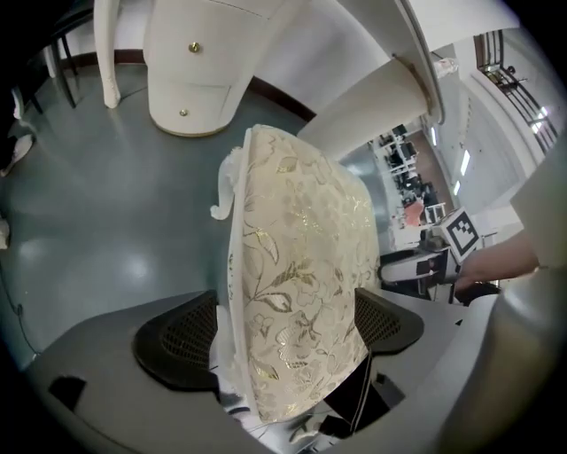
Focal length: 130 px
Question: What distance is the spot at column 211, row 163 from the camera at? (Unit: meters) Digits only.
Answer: 0.429

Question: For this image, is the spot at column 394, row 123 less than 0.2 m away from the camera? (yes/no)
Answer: No

